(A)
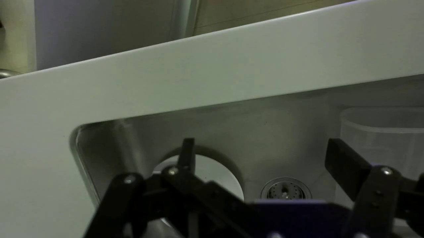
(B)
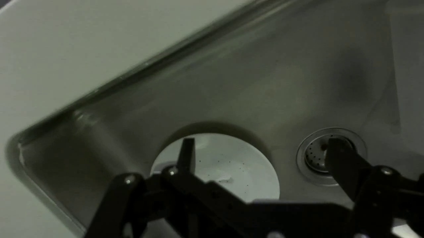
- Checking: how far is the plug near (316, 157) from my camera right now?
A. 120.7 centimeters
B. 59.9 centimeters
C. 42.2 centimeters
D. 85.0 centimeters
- C.
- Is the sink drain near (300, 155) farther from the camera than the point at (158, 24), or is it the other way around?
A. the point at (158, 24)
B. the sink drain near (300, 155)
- B.
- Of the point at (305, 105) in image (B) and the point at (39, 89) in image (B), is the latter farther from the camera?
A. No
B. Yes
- A.
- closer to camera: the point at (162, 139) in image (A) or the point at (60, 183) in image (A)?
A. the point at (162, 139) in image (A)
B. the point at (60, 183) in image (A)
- B.
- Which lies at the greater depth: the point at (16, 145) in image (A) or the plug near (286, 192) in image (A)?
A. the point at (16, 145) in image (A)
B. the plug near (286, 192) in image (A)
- B.
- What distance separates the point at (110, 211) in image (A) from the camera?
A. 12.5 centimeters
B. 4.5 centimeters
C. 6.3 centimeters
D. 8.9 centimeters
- D.
